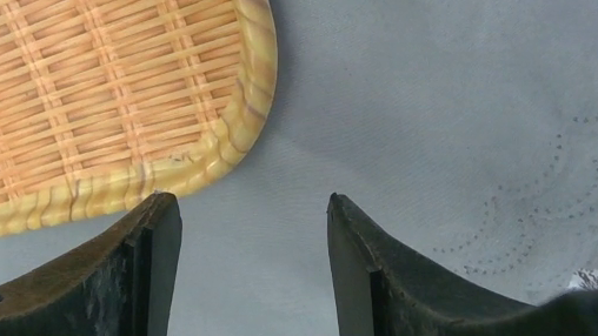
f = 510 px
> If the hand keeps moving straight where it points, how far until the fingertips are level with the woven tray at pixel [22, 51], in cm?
~6.9 cm
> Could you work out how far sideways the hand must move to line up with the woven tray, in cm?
8.9 cm left
